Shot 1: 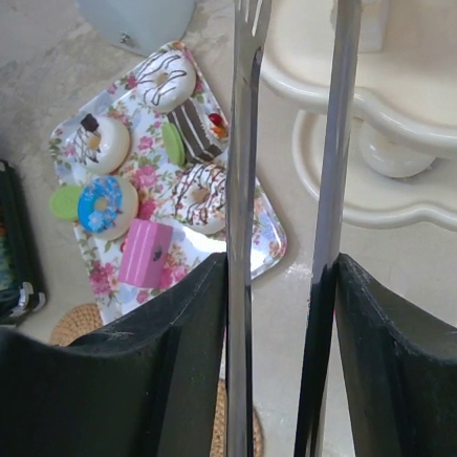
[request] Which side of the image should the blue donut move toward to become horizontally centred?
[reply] Right
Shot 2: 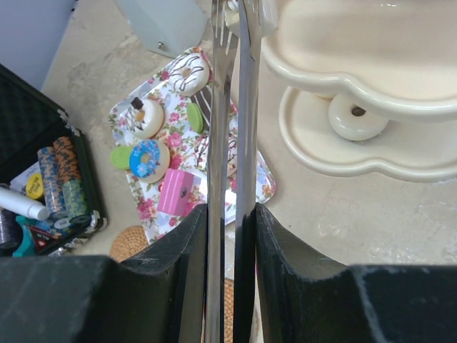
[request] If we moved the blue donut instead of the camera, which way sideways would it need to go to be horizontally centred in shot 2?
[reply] Right
